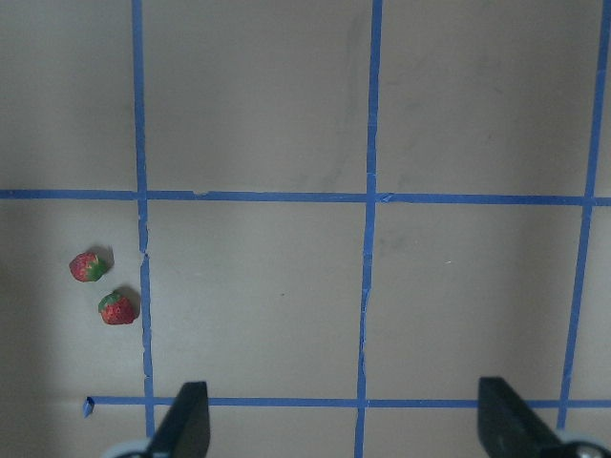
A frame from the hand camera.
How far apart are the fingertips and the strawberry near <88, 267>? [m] 0.379 m.
